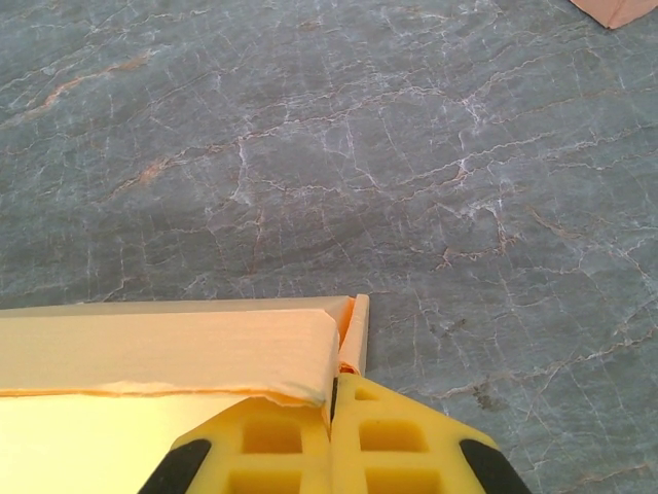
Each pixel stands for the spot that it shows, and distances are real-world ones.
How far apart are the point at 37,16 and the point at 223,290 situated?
29.8 centimetres

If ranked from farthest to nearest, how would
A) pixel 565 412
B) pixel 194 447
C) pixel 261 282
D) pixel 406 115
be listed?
pixel 406 115, pixel 261 282, pixel 565 412, pixel 194 447

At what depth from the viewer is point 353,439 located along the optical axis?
0.208ft

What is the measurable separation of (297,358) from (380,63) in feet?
0.79

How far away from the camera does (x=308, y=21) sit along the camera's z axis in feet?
0.96

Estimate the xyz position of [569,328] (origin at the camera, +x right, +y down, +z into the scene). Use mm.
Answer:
(118, 43, 199)

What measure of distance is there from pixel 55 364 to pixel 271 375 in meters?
0.05

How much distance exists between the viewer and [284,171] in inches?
9.85

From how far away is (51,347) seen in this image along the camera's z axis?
0.09m

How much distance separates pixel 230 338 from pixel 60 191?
243mm

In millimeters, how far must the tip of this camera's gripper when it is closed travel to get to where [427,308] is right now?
128

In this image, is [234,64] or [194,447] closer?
[194,447]

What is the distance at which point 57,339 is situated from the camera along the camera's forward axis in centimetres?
9.4

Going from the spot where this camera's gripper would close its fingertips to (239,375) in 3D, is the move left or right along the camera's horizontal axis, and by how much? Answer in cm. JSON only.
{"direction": "left", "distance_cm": 1.8}

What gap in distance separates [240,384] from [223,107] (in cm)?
23.9

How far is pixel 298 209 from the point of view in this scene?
240 millimetres

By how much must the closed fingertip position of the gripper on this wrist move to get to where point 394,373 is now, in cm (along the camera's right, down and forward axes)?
(3.0, 3.0, 10.9)

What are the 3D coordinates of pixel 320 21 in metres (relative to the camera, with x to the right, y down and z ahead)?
(-0.009, -0.162, 0.291)

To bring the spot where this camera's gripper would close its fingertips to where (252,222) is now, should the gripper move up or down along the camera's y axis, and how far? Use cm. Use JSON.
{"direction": "up", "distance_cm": 4.8}

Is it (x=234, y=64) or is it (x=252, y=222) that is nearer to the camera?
(x=252, y=222)

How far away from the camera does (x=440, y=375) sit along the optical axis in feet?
0.65

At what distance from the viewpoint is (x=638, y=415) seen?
18.3 cm

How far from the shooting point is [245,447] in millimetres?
67

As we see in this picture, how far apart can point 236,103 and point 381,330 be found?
0.18 metres

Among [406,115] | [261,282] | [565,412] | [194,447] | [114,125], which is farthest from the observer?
[114,125]

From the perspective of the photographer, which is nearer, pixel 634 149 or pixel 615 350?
pixel 615 350

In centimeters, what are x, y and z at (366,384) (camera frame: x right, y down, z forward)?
(0.7, 2.9, 8.4)
